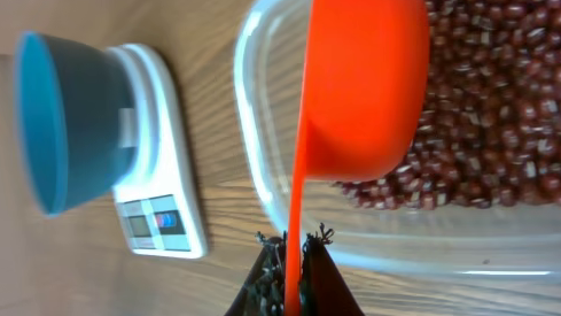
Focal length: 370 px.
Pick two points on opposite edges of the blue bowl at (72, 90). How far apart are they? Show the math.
Physical size ≈ 14.0 cm
Edge pixels: (72, 42), (76, 206)
Size in the image = sqrt((76 - 72)^2 + (206 - 42)^2) = 164 px
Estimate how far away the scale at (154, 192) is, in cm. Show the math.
Physical size ≈ 21.1 cm
Edge pixels: (125, 45), (167, 255)
Size in the image = sqrt((167 - 125)^2 + (255 - 45)^2) = 214 px
Distance = focal length * physical size / size in the image = 370 * 21.1 / 214 = 36.5 cm
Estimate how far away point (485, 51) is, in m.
0.147
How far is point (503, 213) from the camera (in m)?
0.168
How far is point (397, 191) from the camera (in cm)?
16.5
